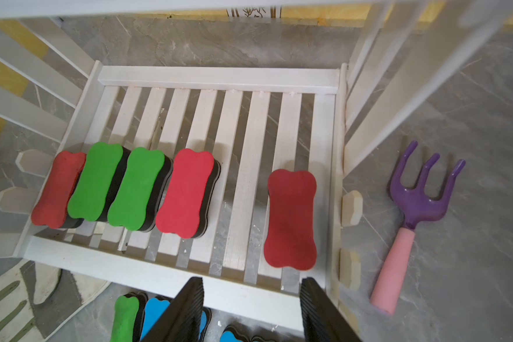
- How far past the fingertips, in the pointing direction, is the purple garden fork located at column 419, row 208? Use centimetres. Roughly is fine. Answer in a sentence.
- To be level with the purple garden fork, the gripper must still advance 16 cm.
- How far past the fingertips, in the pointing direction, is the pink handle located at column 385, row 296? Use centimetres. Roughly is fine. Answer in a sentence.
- To be level with the pink handle, the gripper must still advance 9 cm.
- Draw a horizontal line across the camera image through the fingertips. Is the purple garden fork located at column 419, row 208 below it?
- No.
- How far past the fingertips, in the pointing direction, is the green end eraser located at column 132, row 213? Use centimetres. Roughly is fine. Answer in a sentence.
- To be level with the green end eraser located at column 132, row 213, the gripper must still advance 8 cm.
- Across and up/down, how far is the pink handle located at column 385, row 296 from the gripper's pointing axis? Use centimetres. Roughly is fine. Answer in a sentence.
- To line the gripper up with the pink handle located at column 385, row 296 in its own frame, it should move 16 cm right and 14 cm down.
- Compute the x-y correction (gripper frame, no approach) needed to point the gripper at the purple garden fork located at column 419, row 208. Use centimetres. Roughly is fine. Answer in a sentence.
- To center the purple garden fork located at column 419, row 208 on the tool axis, the gripper moves 23 cm right and 7 cm down.
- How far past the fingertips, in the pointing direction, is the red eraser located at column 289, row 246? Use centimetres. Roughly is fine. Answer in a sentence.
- To be level with the red eraser located at column 289, row 246, the gripper must still advance 5 cm.
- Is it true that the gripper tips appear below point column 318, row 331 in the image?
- No.
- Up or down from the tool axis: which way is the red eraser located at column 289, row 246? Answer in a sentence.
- In the gripper's own frame, the vertical direction toward the red eraser located at column 289, row 246 is down.
